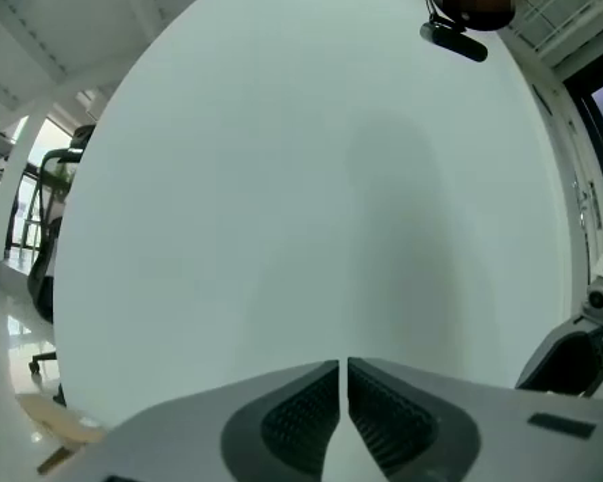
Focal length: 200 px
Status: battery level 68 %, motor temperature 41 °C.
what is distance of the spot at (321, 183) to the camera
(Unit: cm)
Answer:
About 33.6 centimetres
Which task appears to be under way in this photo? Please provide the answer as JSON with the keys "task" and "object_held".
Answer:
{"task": "none evident", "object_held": null}
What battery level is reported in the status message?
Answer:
68 %
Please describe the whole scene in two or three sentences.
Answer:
Two dark-padded gripper fingers with grey bodies extend over a plain white surface that has nothing resting in its central area. A black office chair stands on a glossy floor to the left, and part of a grey and black device is visible at the right edge. A dark object with a black elongated piece beside it appears at the top right, and the surrounding room has a white ceiling with beams.
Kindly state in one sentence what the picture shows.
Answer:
The picture shows a wide-angle view of a gripper above a bare white surface in a bright indoor room.
